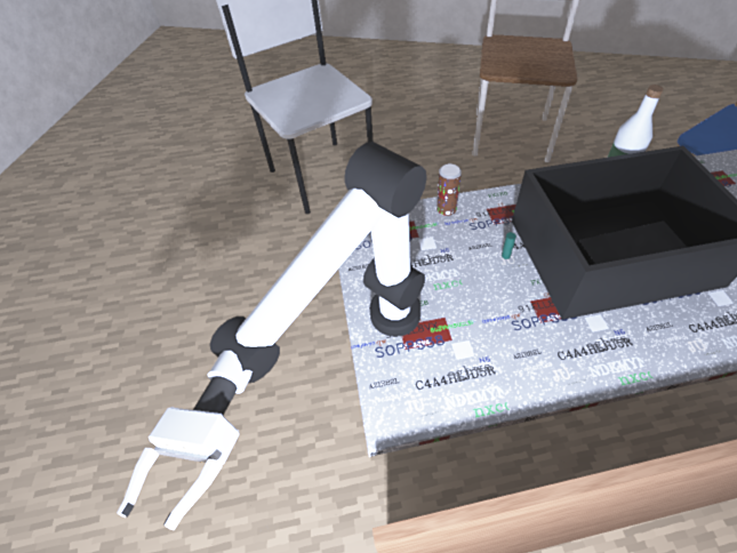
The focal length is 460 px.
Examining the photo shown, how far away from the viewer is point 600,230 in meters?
1.103

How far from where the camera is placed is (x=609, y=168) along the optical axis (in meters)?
1.029

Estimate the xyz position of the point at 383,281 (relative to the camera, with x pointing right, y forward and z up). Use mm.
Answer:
(29, 856, -8)

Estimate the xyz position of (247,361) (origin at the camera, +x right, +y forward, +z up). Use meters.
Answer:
(-0.203, 0.794, -0.142)

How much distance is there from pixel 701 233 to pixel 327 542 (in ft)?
4.261

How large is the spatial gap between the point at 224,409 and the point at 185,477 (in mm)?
920

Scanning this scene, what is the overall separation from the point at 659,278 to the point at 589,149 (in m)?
1.734

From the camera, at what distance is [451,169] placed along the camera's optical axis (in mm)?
1076

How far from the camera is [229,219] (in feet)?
7.235

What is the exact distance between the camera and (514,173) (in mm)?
2285

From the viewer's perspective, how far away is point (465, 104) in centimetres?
268.1

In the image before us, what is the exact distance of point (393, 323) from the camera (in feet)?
3.103

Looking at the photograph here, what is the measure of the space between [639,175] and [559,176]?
0.732ft

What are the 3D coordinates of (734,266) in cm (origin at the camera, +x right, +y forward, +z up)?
(77.0, 91.2, 2.1)

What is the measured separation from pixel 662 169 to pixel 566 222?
256mm

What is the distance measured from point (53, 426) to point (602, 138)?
2.792 meters

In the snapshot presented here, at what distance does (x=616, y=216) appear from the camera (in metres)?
1.127

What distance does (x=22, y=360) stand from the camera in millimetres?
1819
